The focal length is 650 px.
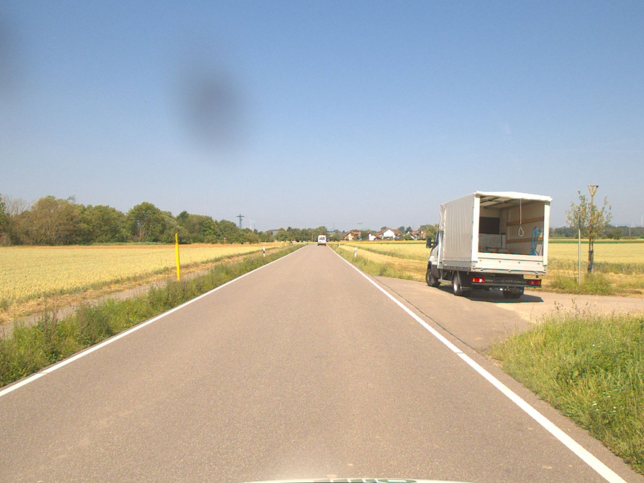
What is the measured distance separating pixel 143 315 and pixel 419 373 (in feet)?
26.1

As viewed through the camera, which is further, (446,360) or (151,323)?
(151,323)

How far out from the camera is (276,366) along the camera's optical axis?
786 centimetres

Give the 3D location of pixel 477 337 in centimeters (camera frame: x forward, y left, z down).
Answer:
(1036, -248, 146)

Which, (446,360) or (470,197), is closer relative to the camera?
(446,360)

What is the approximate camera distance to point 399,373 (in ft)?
24.6

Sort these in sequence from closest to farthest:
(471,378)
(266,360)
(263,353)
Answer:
(471,378)
(266,360)
(263,353)

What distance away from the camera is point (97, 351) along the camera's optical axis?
9.54 metres

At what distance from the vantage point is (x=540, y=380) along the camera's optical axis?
6950mm

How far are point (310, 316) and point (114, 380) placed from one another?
5716 mm

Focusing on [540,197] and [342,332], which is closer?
[342,332]

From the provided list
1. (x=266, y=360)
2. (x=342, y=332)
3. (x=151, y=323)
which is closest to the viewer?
(x=266, y=360)

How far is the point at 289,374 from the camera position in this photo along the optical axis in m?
7.36

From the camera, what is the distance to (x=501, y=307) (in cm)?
1632

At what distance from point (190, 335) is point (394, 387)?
196 inches

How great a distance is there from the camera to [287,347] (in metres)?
9.16

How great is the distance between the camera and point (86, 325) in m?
10.2

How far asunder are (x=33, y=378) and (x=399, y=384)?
4324 millimetres

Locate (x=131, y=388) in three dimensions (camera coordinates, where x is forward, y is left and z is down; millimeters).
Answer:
(6876, 2010, 1478)

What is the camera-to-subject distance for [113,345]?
10132mm

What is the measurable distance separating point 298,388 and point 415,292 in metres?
12.9

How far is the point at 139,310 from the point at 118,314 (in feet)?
2.13

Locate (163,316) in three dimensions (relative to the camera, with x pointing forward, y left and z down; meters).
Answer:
(13.74, 3.34, 1.52)
